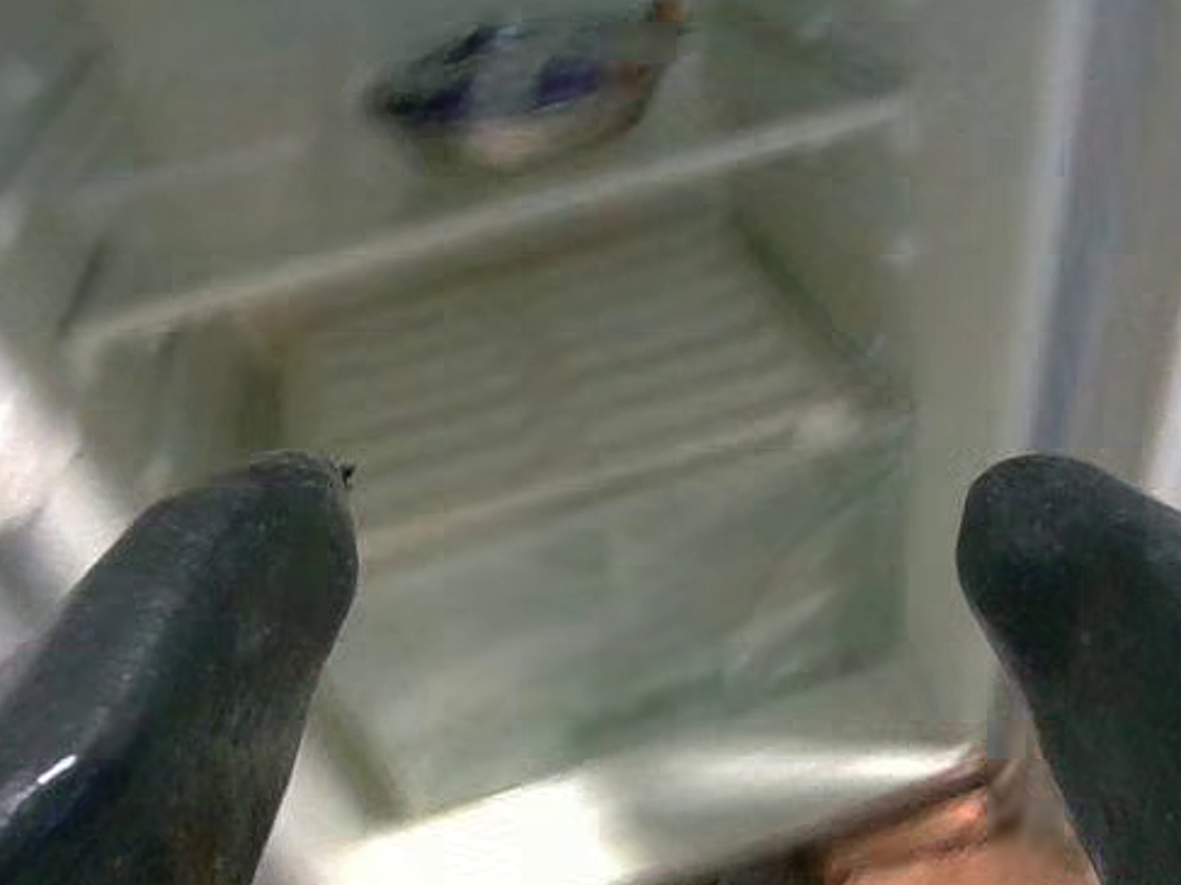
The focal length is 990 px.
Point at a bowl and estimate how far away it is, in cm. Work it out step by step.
Pixel: (529, 78)
Edge pixels: (377, 119), (670, 64)
Apparent size = √((670 − 377)² + (119 − 64)²) = 298 px
Real size ≈ 13.3 cm
Depth = focal length × real size ÷ apparent size = 990 × 13.3 ÷ 298 = 44.2 cm
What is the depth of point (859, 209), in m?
0.517
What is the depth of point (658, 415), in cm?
54.0
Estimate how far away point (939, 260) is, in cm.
45.4
